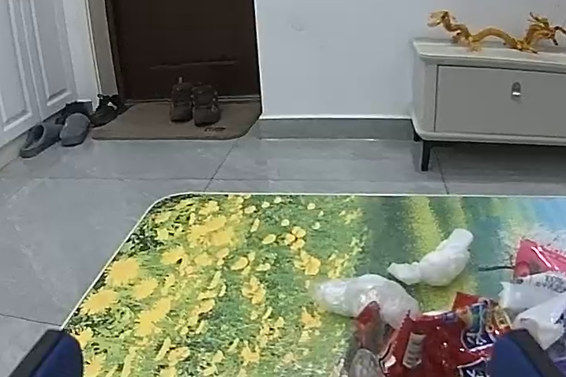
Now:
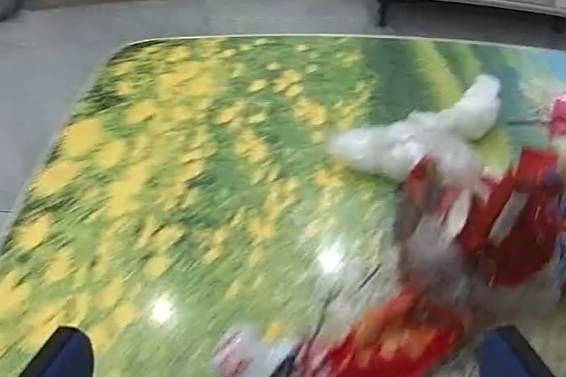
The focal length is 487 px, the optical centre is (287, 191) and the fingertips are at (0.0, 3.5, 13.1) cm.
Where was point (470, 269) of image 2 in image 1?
out of view
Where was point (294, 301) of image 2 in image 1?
out of view
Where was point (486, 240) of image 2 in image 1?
[403, 369]
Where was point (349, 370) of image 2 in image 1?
out of view
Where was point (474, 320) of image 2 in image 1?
out of view
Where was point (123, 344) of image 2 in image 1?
out of view
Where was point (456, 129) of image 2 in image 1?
[422, 278]
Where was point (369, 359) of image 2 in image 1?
out of view
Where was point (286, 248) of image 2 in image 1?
[266, 370]
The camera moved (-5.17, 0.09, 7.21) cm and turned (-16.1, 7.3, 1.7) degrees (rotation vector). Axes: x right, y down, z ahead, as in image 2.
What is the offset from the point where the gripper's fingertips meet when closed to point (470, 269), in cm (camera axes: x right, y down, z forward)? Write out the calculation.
Match in image 1: out of view, so can't triangulate
Depth by eye ≈ 19.2 cm
Right of the camera ≈ 7.6 cm
Down from the camera ≈ 3.3 cm
From the fingertips = (right, down, depth) - fingertips = (7.6, 3.3, 19.2) - (0.0, 3.5, 13.1) = (7.6, -0.2, 6.1) cm
Between the fingers? no
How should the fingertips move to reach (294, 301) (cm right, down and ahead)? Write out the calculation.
Match in image 1: out of view, so can't triangulate
Depth by eye ≈ 22.5 cm
Right of the camera = (x - centre x) * depth / focal length = (294 - 287) * 22.5 / 487 = 0.3 cm
Down from the camera = (y - centre y) * depth / focal length = (301 - 191) * 22.5 / 487 = 5.1 cm
From the fingertips = (right, down, depth) - fingertips = (0.3, 5.1, 22.5) - (0.0, 3.5, 13.1) = (0.3, 1.6, 9.4) cm
Between the fingers? no
